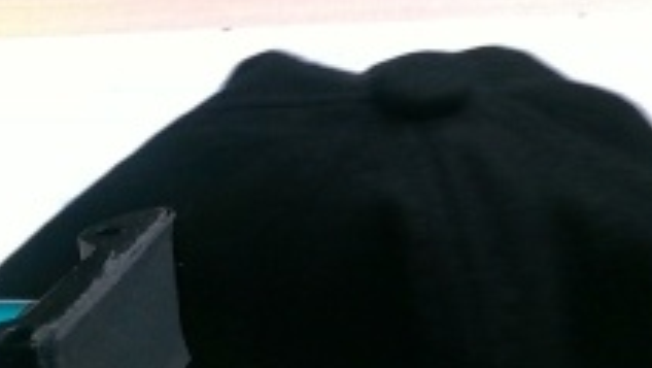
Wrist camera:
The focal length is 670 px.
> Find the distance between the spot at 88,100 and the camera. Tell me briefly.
Roughly 293 millimeters.
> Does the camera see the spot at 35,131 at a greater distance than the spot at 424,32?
no
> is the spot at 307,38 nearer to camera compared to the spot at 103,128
no
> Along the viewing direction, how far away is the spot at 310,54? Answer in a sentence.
The depth is 330 millimeters.
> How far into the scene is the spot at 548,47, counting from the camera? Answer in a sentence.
The spot at 548,47 sits about 350 millimeters away.
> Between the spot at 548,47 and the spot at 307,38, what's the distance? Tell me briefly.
Straight line: 126 millimeters.
